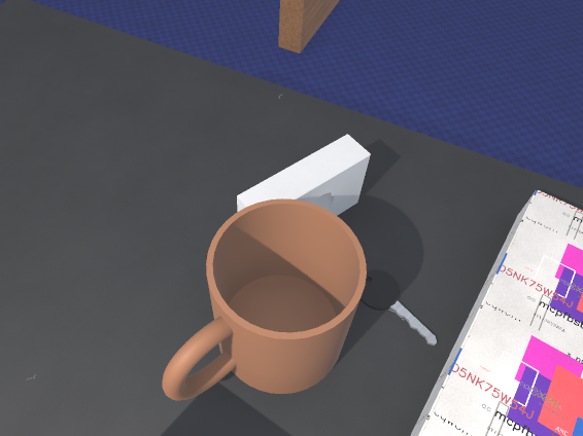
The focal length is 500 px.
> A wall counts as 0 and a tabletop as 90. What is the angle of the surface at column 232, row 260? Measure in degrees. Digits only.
0
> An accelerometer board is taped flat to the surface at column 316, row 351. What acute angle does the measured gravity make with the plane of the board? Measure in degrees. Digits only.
0
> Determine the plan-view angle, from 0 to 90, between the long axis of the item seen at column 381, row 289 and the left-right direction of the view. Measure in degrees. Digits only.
58
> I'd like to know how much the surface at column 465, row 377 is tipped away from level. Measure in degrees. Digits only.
0
